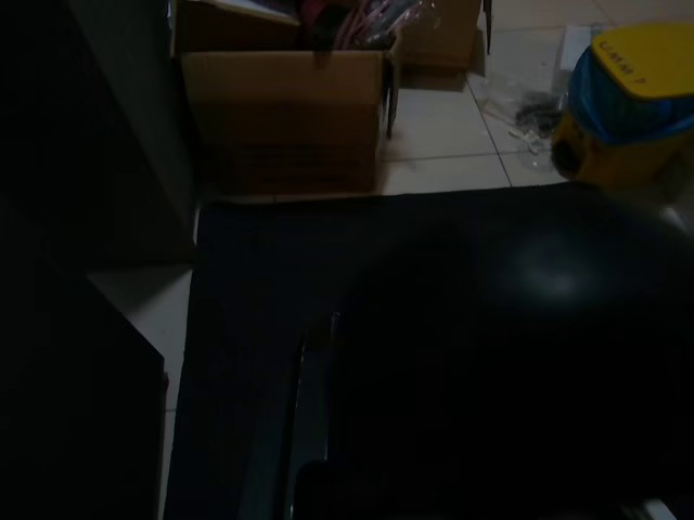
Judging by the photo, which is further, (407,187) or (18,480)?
(407,187)

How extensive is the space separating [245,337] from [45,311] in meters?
0.376

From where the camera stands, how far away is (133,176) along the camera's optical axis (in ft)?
2.154

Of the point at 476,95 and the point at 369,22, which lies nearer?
the point at 369,22

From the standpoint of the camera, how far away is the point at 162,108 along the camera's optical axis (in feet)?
2.361

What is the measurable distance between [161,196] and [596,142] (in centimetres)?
82.1

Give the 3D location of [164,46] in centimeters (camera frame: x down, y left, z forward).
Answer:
(-35.9, 31.1, 74.8)

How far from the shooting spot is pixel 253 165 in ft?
2.872

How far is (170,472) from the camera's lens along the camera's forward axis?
2.163ft

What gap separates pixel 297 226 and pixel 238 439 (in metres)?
0.418

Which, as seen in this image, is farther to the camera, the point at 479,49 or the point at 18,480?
the point at 479,49

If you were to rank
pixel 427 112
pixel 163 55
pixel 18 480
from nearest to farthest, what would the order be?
pixel 18 480
pixel 163 55
pixel 427 112

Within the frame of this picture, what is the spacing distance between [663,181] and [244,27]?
88.9 cm

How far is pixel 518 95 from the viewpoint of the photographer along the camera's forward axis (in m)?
1.100

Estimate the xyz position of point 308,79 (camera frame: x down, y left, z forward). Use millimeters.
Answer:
(-296, 67, 733)

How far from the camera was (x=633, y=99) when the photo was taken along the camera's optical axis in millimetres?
778

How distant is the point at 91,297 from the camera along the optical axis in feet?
1.725

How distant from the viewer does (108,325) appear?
1.849ft

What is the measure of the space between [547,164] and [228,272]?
73.6cm

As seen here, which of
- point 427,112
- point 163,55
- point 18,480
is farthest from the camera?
point 427,112

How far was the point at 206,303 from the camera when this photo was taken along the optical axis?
81.5cm

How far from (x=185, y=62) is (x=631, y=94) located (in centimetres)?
75.9

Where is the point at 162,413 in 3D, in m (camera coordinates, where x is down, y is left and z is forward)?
(0.245, 0.295, 0.702)
